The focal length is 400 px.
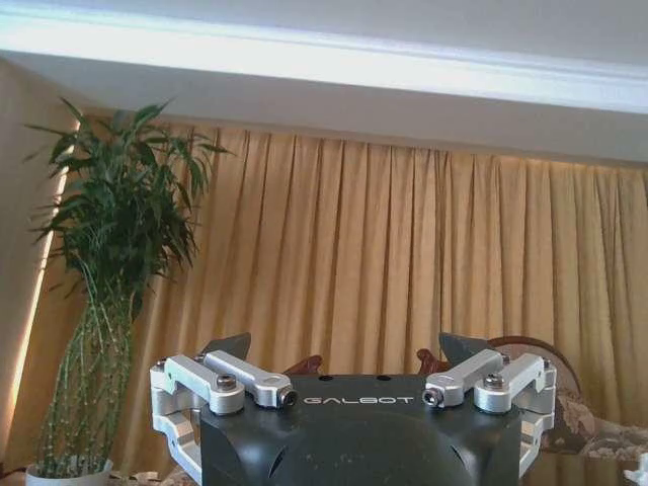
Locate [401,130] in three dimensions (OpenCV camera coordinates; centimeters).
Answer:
(47.2, -73.3, 247.6)

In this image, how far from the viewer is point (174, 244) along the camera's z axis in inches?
86.73

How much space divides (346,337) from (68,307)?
1764mm

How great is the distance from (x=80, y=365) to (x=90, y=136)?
3.590 feet

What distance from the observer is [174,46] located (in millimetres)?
2028

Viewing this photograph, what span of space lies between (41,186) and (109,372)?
132.5cm

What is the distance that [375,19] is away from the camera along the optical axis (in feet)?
6.200

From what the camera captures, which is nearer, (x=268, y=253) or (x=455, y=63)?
(x=455, y=63)

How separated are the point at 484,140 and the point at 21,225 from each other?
9.303 ft

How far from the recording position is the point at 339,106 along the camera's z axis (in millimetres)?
2263

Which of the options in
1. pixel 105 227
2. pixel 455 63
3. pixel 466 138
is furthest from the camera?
pixel 466 138

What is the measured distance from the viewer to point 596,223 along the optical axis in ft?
9.067

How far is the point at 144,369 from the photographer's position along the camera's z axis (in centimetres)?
235.2

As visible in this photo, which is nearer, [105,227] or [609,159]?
[105,227]

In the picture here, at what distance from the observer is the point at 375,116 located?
7.652 feet

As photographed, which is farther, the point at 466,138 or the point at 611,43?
the point at 466,138

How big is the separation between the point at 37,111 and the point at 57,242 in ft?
2.617

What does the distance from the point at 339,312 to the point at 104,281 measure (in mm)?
1357

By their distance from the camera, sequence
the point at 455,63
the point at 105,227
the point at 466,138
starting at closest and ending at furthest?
the point at 105,227
the point at 455,63
the point at 466,138

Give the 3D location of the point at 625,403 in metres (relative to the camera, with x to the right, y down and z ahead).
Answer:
(1.932, 1.003, 2.549)

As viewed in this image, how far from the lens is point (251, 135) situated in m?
2.798

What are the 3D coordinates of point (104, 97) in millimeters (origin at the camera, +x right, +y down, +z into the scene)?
(-1325, -903, 2378)

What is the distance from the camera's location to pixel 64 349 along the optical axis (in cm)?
239.7
